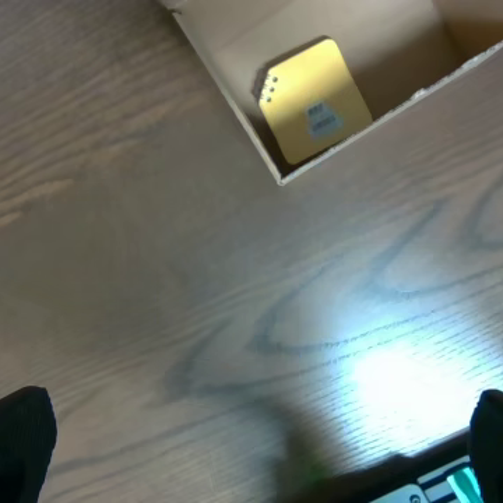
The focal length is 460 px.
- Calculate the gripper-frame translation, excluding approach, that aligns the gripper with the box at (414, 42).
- right: 13.2 cm, then up: 6.4 cm
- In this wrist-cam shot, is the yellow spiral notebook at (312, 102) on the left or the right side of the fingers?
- right
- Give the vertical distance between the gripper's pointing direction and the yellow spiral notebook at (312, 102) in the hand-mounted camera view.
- up: 1.7 cm
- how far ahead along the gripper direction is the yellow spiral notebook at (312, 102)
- 32.8 cm
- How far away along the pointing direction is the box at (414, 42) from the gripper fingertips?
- 34.9 cm
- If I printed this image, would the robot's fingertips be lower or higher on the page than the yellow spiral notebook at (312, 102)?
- lower
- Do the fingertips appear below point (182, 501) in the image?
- no
